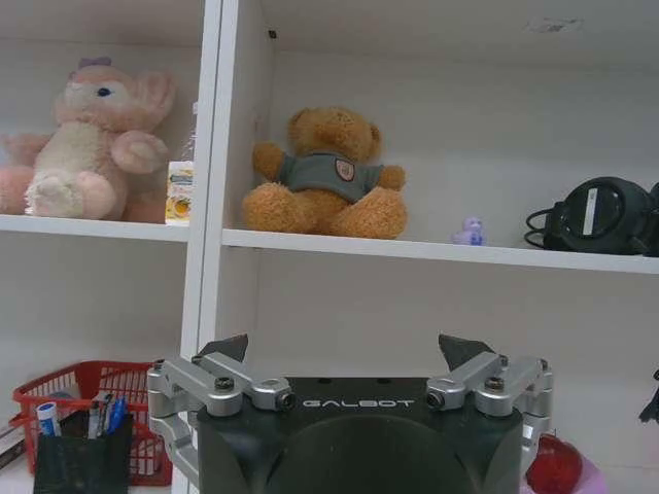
For this image, determine the depth of point 320,319.
Answer: approx. 69.1 cm
Which is farther out, point 414,227 or point 221,227?
Answer: point 414,227
Would point 157,301 be more than 110 cm from the camera in this shot? True or false?
Answer: false
Distance of point 175,70 from the lens?
Answer: approx. 69.7 cm
At what distance from the camera does point 414,290 appear?
Answer: approx. 68.5 cm
please estimate depth for point 417,142
Answer: approx. 68.6 cm
